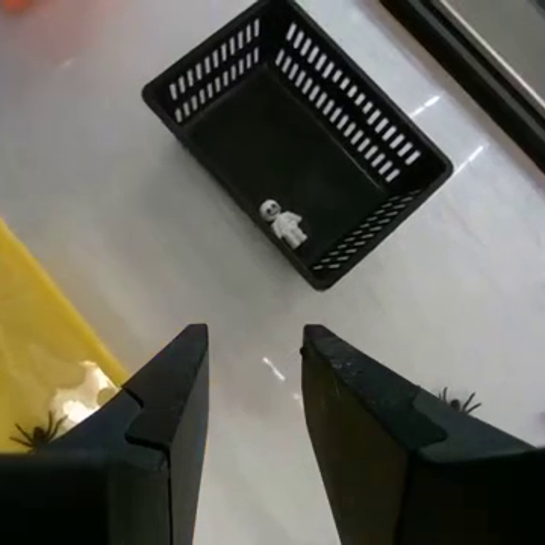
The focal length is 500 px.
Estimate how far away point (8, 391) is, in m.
0.296
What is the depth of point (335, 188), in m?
0.331
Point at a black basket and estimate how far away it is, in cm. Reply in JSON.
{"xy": [289, 126], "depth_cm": 33.7}
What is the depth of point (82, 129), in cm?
33.2
